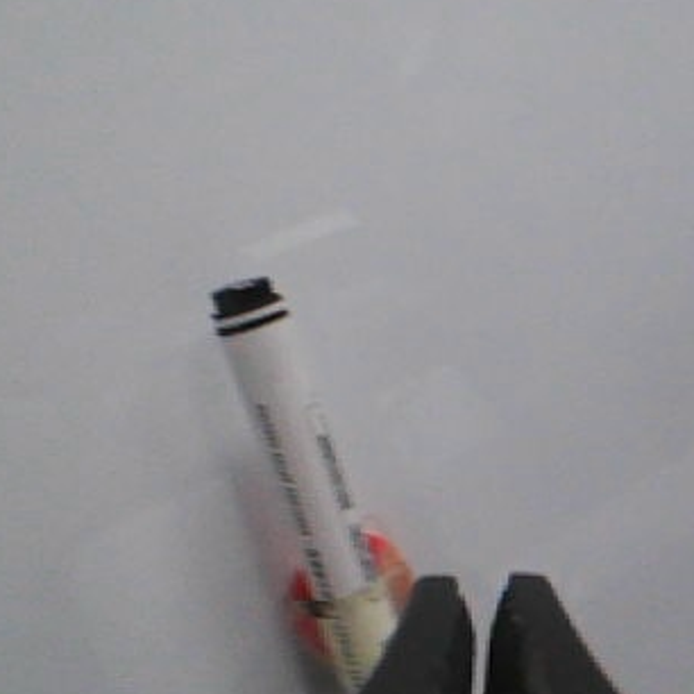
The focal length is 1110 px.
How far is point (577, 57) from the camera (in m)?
0.290
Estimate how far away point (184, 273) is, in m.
0.243
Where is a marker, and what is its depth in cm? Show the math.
Location: (350, 604)
Opposite edges: (280, 491), (341, 471)
Size in pixels = √((341 - 280)² + (491 - 471)²) = 64 px
Physical size ≈ 1.4 cm
Distance from the camera = focal length × physical size / size in pixels = 1110 × 1.4 / 64 = 24.3 cm
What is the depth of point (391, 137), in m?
0.265
